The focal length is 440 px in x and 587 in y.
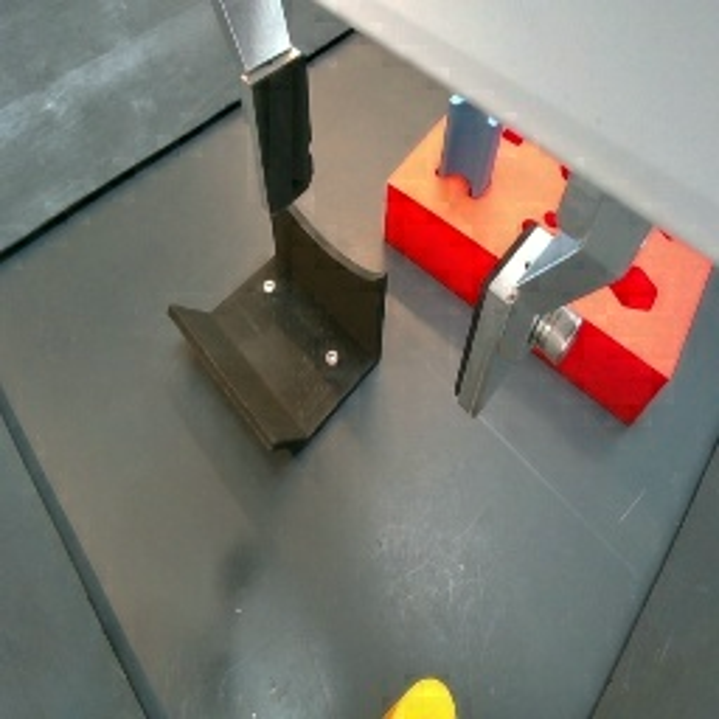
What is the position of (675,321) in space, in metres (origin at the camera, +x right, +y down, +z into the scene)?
(0.223, -0.020, 0.299)

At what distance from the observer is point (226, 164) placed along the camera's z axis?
44.7 centimetres

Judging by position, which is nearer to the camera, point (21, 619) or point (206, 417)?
point (21, 619)

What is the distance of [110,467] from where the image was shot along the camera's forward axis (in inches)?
12.04

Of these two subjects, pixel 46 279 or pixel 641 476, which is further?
pixel 46 279

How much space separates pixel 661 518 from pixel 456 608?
15.0 centimetres

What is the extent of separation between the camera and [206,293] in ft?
1.226

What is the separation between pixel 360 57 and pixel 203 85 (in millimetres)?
191

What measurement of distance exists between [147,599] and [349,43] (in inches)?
20.11

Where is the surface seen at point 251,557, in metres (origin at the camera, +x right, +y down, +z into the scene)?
(-0.064, 0.095, 0.280)

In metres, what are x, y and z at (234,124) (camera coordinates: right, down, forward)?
(-0.127, -0.192, 0.475)

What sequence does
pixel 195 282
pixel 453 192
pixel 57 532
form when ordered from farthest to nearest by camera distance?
pixel 195 282
pixel 453 192
pixel 57 532

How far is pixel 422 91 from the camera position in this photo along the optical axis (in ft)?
1.652

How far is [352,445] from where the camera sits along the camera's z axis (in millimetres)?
315

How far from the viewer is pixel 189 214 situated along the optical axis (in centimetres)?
41.5

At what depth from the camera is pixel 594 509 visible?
29.4 cm

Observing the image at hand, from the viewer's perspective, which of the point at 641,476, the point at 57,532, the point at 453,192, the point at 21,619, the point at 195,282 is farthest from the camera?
the point at 195,282

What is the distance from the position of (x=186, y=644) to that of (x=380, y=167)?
1.166ft

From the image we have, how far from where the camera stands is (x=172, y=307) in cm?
32.1

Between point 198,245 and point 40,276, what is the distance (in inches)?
5.39

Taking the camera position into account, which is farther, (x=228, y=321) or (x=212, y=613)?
(x=228, y=321)

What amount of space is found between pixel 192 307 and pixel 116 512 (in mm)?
135

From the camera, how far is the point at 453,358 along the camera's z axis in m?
0.346
